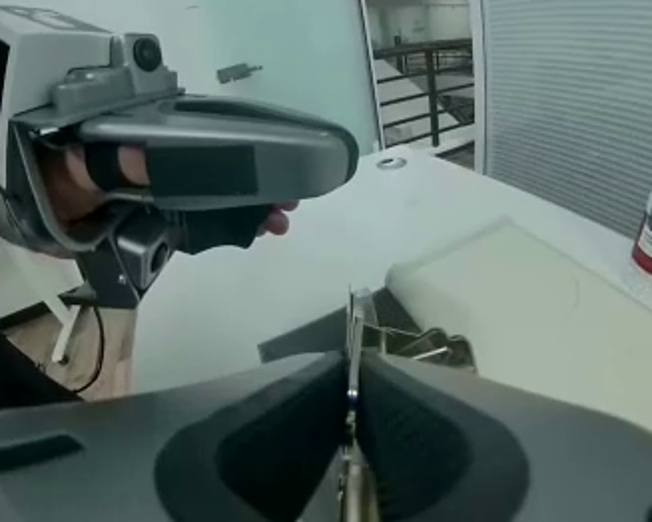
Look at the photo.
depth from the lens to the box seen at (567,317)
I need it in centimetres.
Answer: 18.2
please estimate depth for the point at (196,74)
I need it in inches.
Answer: 52.3
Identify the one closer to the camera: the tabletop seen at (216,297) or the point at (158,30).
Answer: tabletop seen at (216,297)
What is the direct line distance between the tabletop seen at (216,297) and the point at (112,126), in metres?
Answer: 0.340
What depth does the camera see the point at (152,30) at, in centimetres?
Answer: 113.2
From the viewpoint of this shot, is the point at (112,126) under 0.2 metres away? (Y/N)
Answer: Y.
